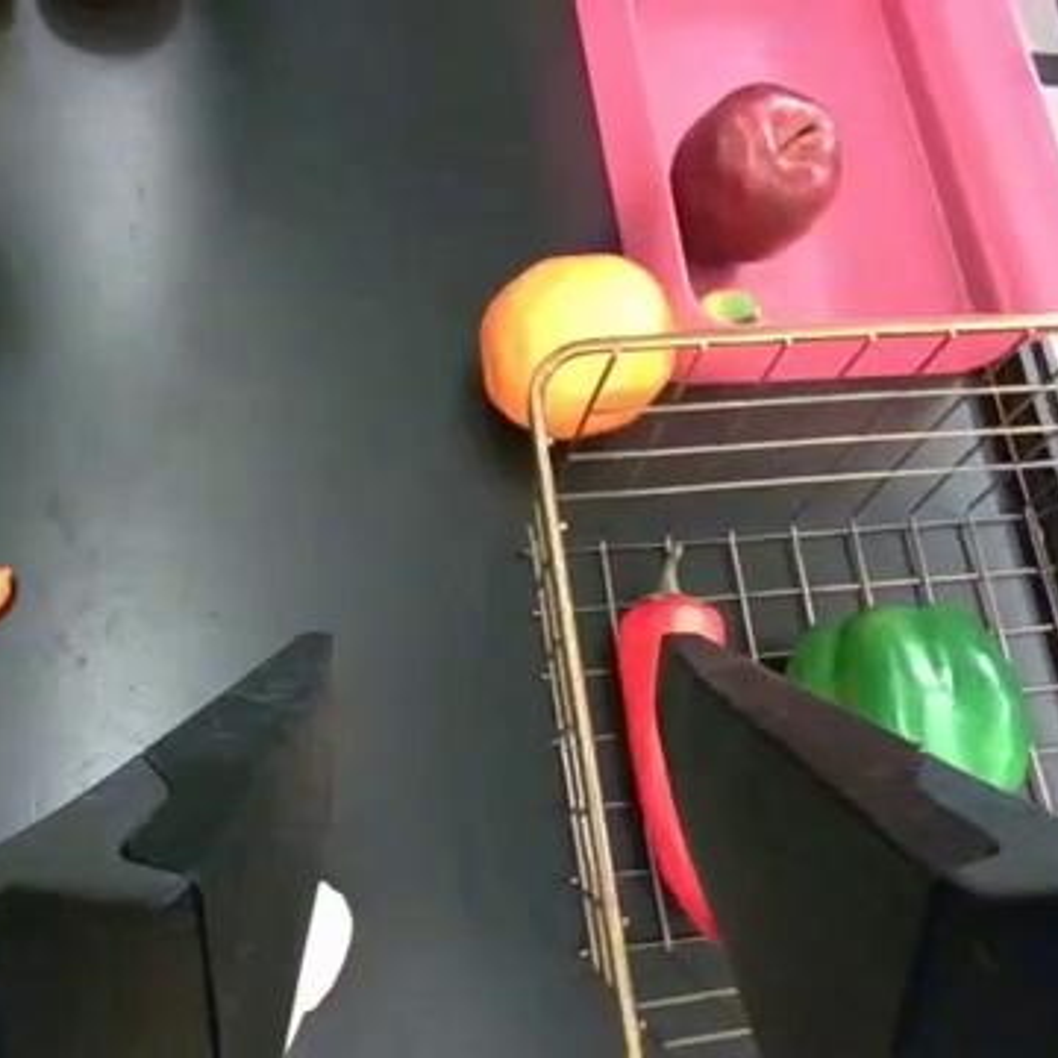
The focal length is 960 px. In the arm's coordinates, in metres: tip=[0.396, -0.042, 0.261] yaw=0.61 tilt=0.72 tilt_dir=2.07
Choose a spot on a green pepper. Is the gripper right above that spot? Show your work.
Green pepper: pixel (909, 662)
Where the gripper would land: (388, 820)
Error right in the picture ~ 0.171 m
Error up in the picture ~ 0.048 m
Picture right, in the arm's axes = (cos(yaw), sin(yaw)) = (cos(0.61), sin(0.61)) = (0.820, 0.573)
Picture up, in the arm's axes = (-sin(yaw), cos(yaw)) = (-0.573, 0.820)
Move = error right * picture right + error up * picture up = 0.171 * (0.820, 0.573) + 0.048 * (-0.573, 0.820) = (0.113, 0.137) m
Target = tip + move = (0.396, -0.042) + (0.113, 0.137) = (0.509, 0.095) m
Distance to move = sqrt(0.113**2 + 0.137**2) = 0.178 m
Lined up (within 0.02 m)? 0.178 >= 0.02, so no
